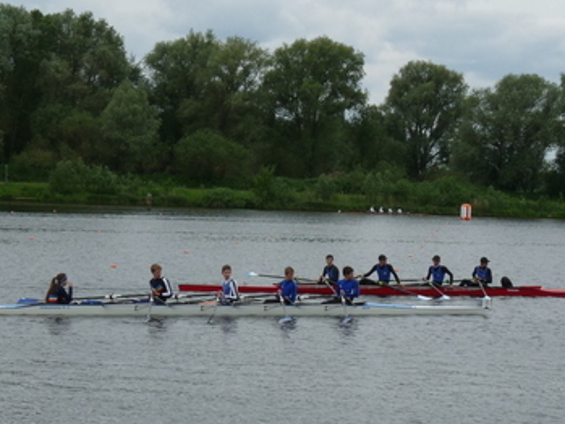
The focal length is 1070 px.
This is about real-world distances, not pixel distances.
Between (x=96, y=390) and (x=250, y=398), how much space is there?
275 cm

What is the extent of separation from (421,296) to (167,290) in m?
8.51

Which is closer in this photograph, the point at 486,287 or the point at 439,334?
the point at 439,334

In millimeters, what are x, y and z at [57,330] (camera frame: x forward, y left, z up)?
(25095, 5307, -2808)

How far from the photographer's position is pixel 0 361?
21203 millimetres

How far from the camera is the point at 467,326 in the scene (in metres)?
28.8

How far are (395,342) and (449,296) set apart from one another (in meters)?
6.93

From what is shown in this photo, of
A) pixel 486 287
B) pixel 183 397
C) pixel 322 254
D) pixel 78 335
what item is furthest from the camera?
pixel 322 254

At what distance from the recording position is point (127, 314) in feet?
86.5

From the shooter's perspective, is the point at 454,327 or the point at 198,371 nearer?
the point at 198,371

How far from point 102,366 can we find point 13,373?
5.96 ft

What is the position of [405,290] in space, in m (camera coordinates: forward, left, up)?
(31.66, -3.63, -2.32)

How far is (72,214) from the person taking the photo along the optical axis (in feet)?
254

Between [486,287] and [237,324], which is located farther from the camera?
[486,287]

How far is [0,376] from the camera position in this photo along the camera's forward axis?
19.8 meters

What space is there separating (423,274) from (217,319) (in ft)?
59.8

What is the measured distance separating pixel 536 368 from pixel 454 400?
4.46m

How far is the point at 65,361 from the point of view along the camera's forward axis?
21.5 m

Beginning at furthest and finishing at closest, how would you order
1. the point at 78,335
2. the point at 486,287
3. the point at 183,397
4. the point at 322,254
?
the point at 322,254 → the point at 486,287 → the point at 78,335 → the point at 183,397

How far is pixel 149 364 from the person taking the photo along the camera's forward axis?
21.5 metres

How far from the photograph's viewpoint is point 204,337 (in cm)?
2526

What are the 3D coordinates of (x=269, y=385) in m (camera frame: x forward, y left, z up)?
(20.07, 0.24, -3.28)

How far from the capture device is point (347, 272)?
28.4 m
